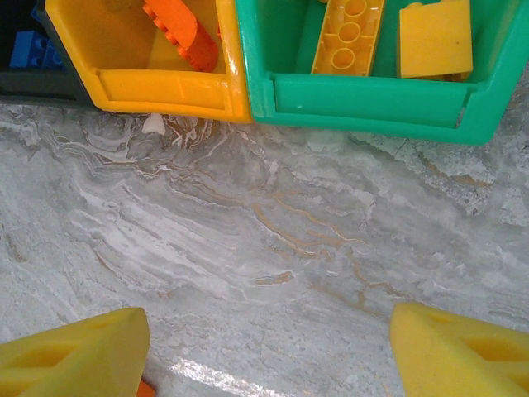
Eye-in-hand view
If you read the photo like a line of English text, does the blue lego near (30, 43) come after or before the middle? Before
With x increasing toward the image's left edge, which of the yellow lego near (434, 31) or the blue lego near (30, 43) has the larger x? The blue lego
